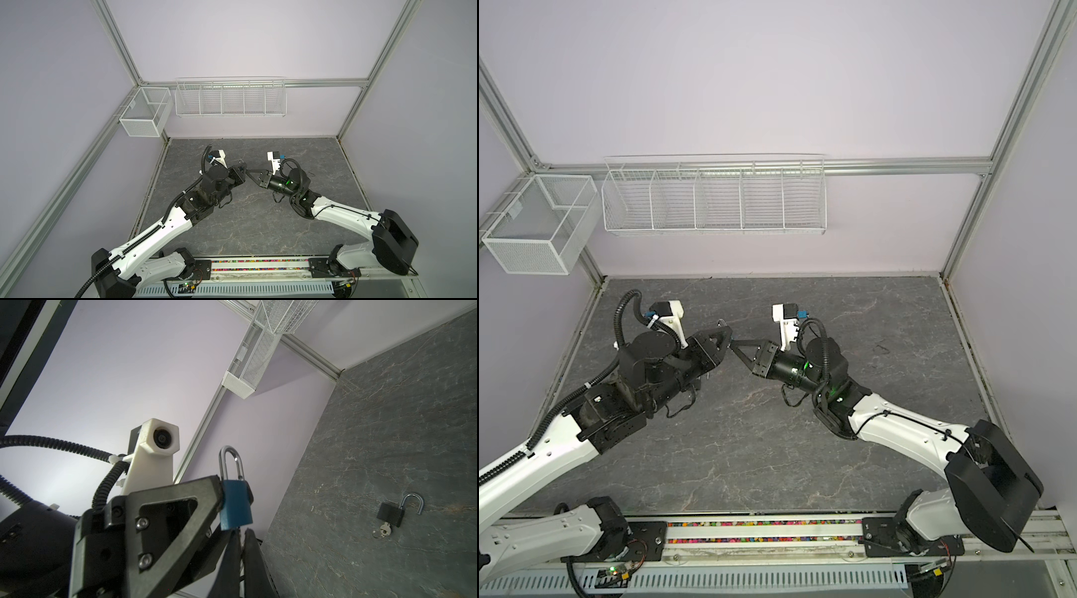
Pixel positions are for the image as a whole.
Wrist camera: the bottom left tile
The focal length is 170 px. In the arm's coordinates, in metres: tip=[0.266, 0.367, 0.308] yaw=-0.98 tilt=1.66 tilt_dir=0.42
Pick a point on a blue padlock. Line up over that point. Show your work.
Blue padlock: at (236, 504)
Going straight down, the gripper lands at: (239, 539)
Error right in the picture ~ 0.014 m
Error up in the picture ~ 0.006 m
Picture right, in the arm's axes = (cos(yaw), sin(yaw)) = (cos(-0.98), sin(-0.98)) = (0.557, -0.830)
Picture up, in the arm's axes = (-sin(yaw), cos(yaw)) = (0.830, 0.557)
Move = error right * picture right + error up * picture up = 0.014 * (0.557, -0.830) + 0.006 * (0.830, 0.557) = (0.013, -0.008) m
Target = tip + move = (0.266, 0.367) + (0.013, -0.008) = (0.279, 0.359) m
Distance to move = sqrt(0.013**2 + (-0.008)**2) = 0.015 m
Lined up to begin with (within 0.02 m)? 0.015 < 0.02, so yes
